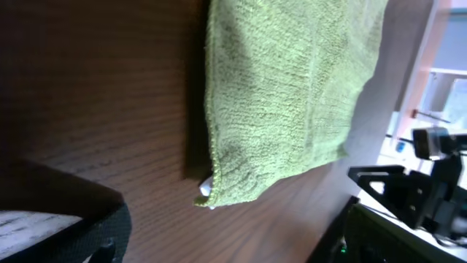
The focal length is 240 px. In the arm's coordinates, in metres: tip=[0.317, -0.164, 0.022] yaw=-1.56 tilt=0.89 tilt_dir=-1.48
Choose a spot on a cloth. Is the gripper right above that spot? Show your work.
Cloth: pixel (292, 47)
Going straight down, the gripper lands at: (176, 182)
Error right in the image ≈ 0.096 m
Error up in the image ≈ 0.059 m
Image right, in the arm's axes = (cos(yaw), sin(yaw)) = (cos(-1.56), sin(-1.56)) = (0.011, -1.000)
Image up, in the arm's axes = (-sin(yaw), cos(yaw)) = (1.000, 0.011)
Move = error right × image right + error up × image up = 0.096 × (0.011, -1.000) + 0.059 × (1.000, 0.011) = (0.060, -0.095) m
New position = tip + move = (0.317, -0.164) + (0.060, -0.095) = (0.377, -0.259) m
Length of the move = √(0.060² + (-0.095)²) = 0.112 m
Lined up (within 0.02 m)? 0.112 ≥ 0.02, so no
